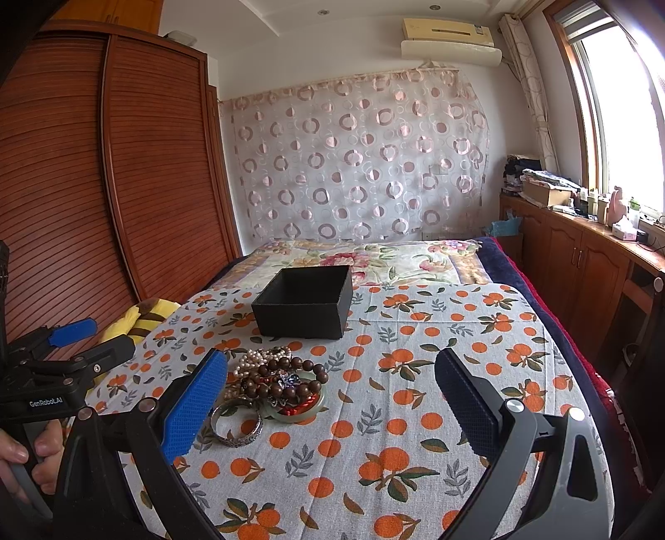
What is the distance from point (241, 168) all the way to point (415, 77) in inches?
70.13

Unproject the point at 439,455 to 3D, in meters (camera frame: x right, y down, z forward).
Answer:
(0.095, 0.153, 0.171)

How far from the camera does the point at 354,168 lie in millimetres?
2010

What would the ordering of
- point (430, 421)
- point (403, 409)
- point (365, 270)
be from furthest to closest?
point (365, 270) > point (403, 409) > point (430, 421)

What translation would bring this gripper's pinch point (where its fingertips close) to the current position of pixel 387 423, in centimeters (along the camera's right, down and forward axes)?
(5.3, 10.1, 8.6)

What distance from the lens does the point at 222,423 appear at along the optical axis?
9.07 inches

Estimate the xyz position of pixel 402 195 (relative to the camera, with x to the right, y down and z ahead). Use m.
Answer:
(0.607, -0.721, 2.030)

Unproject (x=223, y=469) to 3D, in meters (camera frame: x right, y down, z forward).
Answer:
(-0.102, 0.179, 0.177)

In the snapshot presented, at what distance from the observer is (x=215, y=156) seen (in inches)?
49.77

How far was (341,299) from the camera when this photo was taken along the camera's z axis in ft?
1.133

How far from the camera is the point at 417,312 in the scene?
373 millimetres

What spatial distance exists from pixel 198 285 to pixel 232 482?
3.895ft

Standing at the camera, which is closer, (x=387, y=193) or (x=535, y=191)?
(x=535, y=191)

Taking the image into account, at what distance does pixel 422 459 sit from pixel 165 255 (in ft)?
3.830

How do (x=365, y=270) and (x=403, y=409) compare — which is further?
(x=365, y=270)

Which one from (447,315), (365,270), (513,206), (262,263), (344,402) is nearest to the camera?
(344,402)

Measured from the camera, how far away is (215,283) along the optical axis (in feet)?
3.674

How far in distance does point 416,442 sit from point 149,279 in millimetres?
1080

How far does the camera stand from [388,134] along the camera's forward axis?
5.986ft

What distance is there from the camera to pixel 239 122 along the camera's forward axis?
1.967 m

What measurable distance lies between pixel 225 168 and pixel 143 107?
4.964 ft

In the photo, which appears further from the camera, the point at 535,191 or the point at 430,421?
the point at 535,191

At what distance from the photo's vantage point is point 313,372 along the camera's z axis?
27.2cm

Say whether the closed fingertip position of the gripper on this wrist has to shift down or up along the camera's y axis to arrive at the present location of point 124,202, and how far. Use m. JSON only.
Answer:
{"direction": "up", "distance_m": 0.337}

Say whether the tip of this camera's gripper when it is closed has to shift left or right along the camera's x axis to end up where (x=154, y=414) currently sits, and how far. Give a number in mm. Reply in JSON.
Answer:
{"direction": "left", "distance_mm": 57}

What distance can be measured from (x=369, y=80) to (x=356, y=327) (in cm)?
217.3

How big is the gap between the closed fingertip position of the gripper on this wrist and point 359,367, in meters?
0.178
